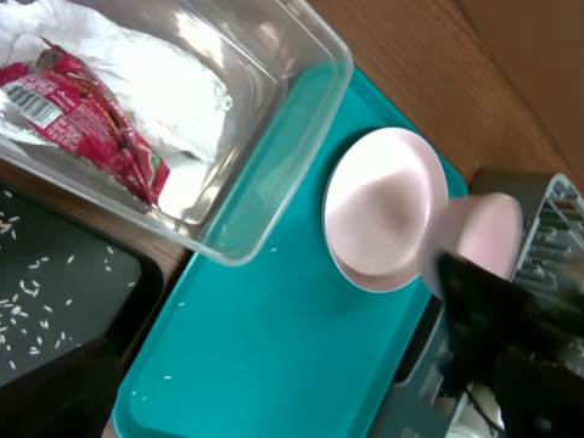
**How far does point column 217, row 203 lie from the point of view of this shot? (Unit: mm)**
357

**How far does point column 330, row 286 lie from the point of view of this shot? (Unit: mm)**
437

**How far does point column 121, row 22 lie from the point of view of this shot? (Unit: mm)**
308

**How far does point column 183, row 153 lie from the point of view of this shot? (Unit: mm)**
327

